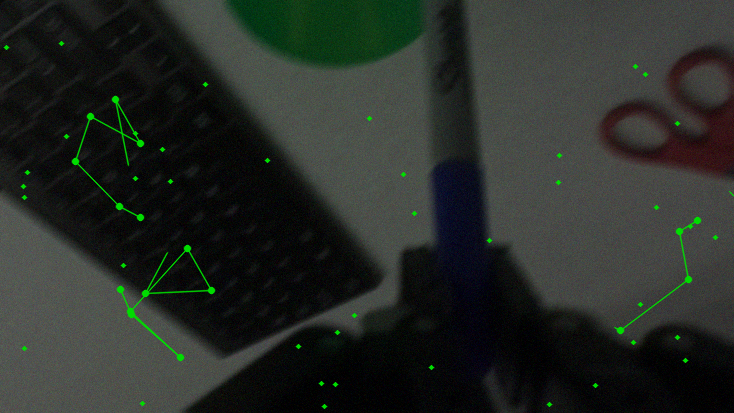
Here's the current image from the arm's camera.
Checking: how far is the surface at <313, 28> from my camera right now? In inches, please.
~9.1 in.
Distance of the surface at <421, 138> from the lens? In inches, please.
~14.7 in.
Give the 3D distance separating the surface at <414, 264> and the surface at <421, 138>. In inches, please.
~8.7 in.
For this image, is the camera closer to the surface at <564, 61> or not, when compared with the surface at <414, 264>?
No.
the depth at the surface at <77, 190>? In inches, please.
~14.4 in.
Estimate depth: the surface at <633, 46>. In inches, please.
~13.3 in.
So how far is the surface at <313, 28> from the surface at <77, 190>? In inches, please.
~8.0 in.
